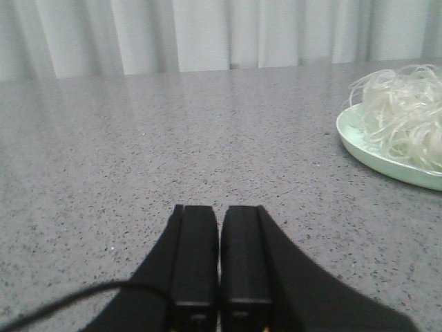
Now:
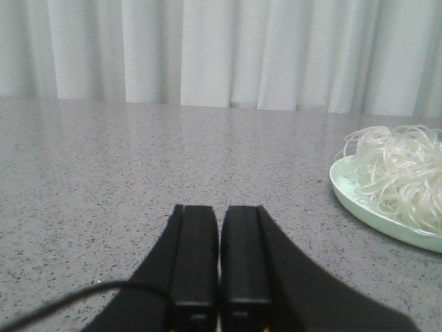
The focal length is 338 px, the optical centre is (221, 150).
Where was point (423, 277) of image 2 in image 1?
[438, 218]
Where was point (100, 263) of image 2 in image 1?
[113, 232]
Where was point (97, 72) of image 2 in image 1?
[92, 47]
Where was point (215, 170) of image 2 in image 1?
[220, 133]
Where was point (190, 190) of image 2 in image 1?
[196, 155]
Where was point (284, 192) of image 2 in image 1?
[291, 148]
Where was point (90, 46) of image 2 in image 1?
[81, 20]
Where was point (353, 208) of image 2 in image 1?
[362, 156]
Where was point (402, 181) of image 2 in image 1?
[412, 123]
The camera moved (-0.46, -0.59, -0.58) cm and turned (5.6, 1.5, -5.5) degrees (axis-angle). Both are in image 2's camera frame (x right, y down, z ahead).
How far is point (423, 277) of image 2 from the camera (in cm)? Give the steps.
In image 1: (438, 218)
Lens distortion: small
With the camera's turn undone = (438, 218) rotated by (-5.6, -1.5, 5.5) degrees = (422, 272)
Disparity in y = 272 - 277 = -5 px, too small to triangulate
Estimated depth: about 24.2 cm
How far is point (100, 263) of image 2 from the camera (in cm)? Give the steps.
In image 1: (113, 232)
Lens distortion: small
With the camera's turn undone = (113, 232) rotated by (-5.6, -1.5, 5.5) degrees = (91, 257)
Disparity in x = 91 - 100 = -9 px, too small to triangulate
Estimated depth: about 24.2 cm
